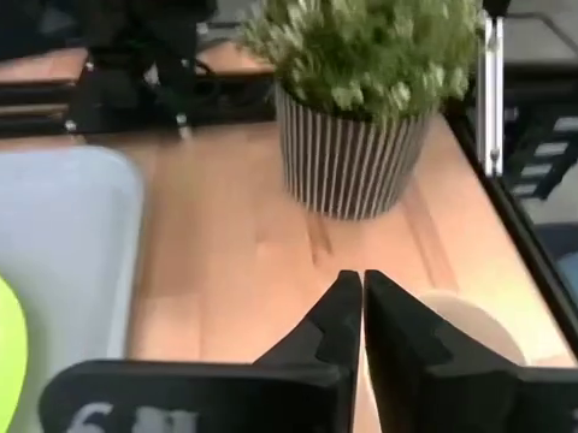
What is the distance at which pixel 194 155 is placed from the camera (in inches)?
16.19

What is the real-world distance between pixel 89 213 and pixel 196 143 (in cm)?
12.5

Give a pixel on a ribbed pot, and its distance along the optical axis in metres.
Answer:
(351,168), 0.303 metres

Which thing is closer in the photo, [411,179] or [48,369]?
[48,369]

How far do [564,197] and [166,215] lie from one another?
1530mm

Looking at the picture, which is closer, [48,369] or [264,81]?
[48,369]

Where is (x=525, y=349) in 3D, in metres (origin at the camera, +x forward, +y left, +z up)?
(0.279, -0.180, -0.102)

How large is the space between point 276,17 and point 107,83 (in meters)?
0.223

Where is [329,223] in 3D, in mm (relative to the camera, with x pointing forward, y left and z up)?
(357, -38, -6)

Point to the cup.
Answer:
(479,327)

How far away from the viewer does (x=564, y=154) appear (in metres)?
0.525

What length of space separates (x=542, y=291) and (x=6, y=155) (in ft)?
1.607

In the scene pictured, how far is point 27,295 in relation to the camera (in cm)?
31.5

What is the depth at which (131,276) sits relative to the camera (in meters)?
0.305

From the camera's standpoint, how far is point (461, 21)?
0.749ft

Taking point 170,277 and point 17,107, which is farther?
point 17,107

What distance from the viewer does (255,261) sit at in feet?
1.090

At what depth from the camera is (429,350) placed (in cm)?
6.0

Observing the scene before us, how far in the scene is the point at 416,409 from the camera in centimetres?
6.0
